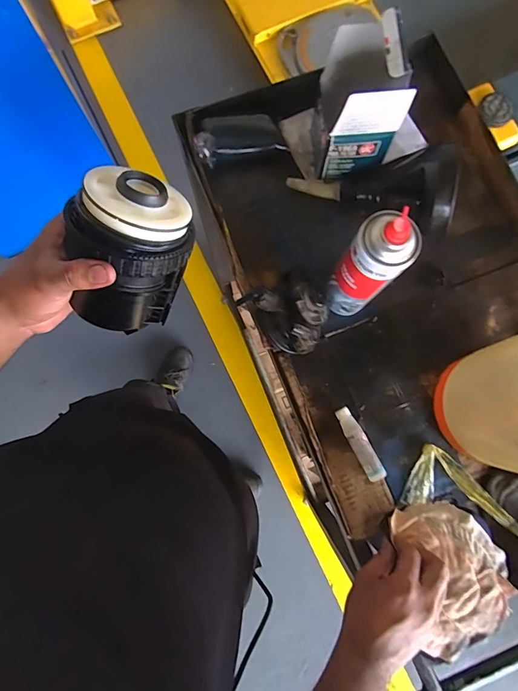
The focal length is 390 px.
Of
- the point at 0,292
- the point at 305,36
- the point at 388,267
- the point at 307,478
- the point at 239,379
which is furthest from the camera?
the point at 305,36

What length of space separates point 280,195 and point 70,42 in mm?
1731

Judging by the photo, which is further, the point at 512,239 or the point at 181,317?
the point at 181,317

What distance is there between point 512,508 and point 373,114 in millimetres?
567

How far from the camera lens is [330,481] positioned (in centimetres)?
50.4

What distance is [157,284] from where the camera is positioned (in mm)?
329

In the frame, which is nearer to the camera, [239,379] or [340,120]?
[340,120]

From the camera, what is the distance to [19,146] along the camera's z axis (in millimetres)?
920

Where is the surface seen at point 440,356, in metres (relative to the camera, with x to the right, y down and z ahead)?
(0.271, 0.017, 0.584)

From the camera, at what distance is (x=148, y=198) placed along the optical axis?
0.960 ft

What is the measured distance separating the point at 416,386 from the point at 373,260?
24.9 centimetres

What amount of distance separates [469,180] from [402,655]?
0.684 metres

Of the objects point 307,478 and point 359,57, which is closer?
point 359,57

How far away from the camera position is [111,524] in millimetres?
269

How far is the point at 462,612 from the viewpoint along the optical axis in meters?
0.441

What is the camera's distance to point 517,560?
20.60 inches

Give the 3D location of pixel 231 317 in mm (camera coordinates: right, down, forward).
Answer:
(-99, -101, 1399)

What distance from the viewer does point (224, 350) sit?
1400 mm

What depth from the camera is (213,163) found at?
0.624 meters

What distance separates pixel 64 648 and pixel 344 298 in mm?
452

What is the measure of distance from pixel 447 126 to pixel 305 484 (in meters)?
1.035

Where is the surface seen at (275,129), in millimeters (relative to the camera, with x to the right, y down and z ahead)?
(27, -360, 650)

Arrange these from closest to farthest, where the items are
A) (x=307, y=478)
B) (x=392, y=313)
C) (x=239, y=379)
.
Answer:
(x=392, y=313)
(x=307, y=478)
(x=239, y=379)
